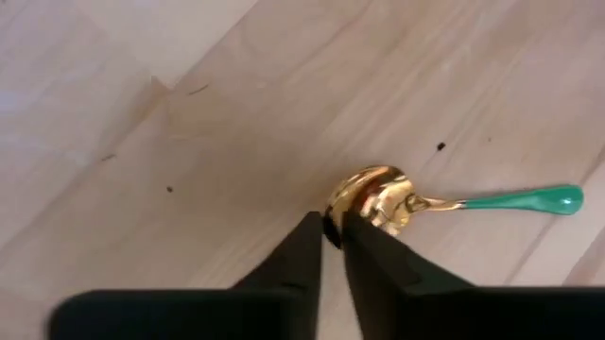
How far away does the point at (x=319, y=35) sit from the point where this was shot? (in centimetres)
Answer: 10.2
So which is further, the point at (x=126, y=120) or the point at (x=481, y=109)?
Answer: point at (x=481, y=109)
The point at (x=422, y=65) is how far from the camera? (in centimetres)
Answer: 11.8
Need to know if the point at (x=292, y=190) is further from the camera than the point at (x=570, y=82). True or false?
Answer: false
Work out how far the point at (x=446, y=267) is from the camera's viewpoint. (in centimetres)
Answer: 14.5
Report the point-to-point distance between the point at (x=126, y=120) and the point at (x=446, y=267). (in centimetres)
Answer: 14.5
